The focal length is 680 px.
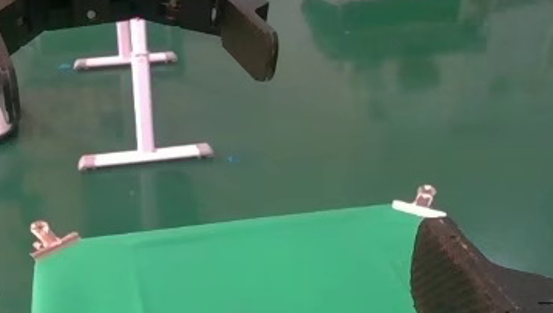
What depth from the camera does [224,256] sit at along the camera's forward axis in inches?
36.31

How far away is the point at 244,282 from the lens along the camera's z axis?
2.880 ft

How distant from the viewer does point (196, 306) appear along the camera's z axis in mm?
833

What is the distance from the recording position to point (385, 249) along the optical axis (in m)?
0.97

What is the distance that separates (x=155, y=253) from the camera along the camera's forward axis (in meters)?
0.92

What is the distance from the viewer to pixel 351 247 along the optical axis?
96.7 centimetres

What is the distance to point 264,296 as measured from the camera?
85.7 centimetres
